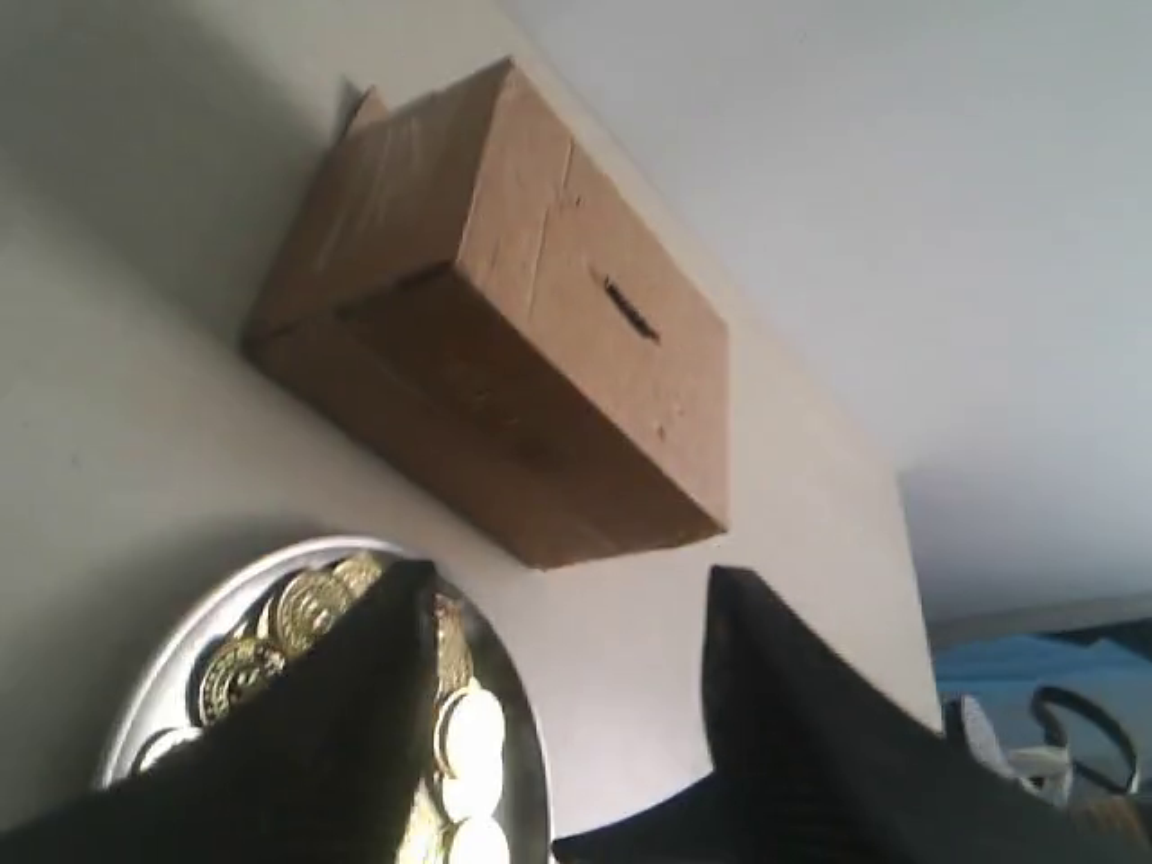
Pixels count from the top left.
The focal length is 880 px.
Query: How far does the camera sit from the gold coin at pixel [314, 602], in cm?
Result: 31 cm or so.
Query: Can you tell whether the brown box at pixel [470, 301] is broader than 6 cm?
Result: yes
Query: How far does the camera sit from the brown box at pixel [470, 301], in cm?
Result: 30 cm.
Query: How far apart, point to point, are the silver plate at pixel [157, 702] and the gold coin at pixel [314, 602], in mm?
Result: I get 62 mm.
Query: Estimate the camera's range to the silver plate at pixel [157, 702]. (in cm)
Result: I'd estimate 26 cm.
